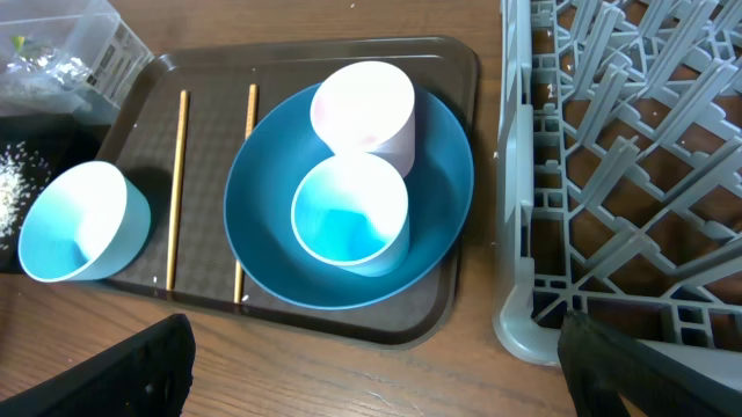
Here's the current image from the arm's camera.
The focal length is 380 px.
<question>To tap the light blue cup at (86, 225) on the edge nearest to the gripper, which edge should the gripper aim for, right or left as seen by the camera?</question>
<answer>right</answer>
<question>If the robot kept only the left half of the image, would the light blue cup still be visible?</question>
<answer>yes</answer>
<question>If the grey lattice plastic rack at (642, 63) were pushed sideways toward the image's middle, would it go left or right?</question>
<answer>left</answer>
